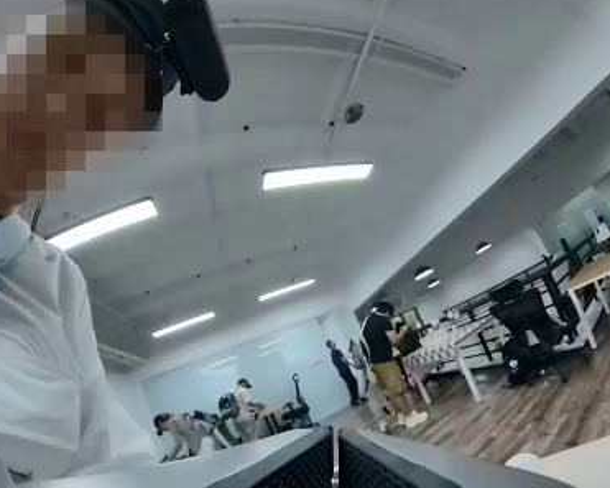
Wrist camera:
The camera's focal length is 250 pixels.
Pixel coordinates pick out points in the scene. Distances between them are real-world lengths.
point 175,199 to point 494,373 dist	4.58 m
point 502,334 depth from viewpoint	2.38 m
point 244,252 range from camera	4.69 m
